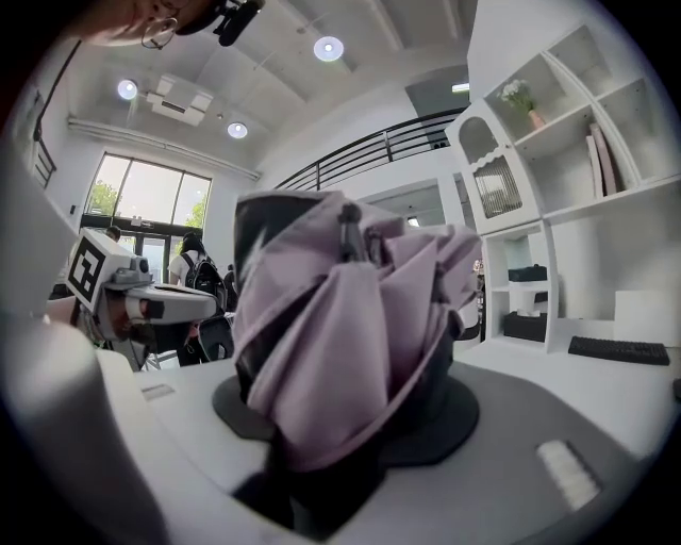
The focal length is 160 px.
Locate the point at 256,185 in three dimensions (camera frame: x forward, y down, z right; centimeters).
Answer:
(431.6, -260.8, -262.6)

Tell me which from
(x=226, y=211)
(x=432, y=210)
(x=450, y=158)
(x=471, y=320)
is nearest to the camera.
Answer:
(x=471, y=320)

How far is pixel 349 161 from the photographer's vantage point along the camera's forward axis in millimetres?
2699

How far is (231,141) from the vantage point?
3.538 metres

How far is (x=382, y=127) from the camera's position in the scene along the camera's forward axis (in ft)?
7.774

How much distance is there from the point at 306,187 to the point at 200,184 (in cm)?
326.7

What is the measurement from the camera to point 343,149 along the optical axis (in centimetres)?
276.1

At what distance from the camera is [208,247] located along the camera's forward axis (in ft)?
11.866

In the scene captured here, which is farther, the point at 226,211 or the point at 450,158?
the point at 226,211

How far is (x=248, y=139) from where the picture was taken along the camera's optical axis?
12.273 feet

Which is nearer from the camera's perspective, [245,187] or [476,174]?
[476,174]

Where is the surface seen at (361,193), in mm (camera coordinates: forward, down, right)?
(2394, -1215, 307)

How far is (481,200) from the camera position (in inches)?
22.65

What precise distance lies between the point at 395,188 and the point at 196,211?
496.7 cm

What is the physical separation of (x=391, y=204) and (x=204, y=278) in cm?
328.6

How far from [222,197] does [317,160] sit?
9.767 feet

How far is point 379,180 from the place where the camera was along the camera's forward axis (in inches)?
87.24

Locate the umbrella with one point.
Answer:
(344,319)
